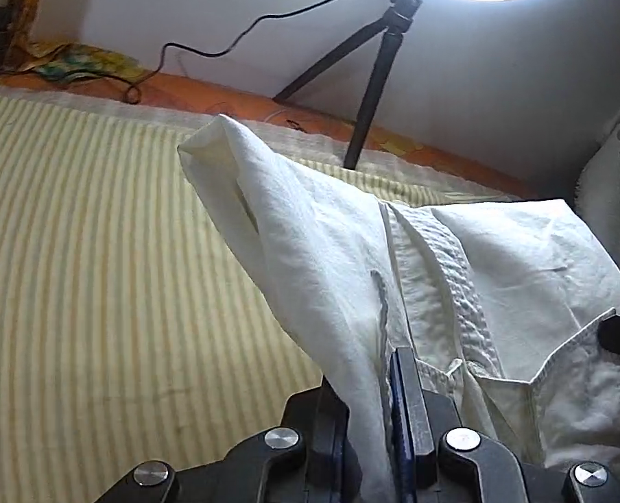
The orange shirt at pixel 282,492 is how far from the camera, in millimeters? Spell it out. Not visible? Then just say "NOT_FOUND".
NOT_FOUND

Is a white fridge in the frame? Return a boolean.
false

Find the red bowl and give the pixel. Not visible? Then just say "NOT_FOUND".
NOT_FOUND

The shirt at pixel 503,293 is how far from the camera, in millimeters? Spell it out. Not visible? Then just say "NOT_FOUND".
one hundred eighty-five millimetres

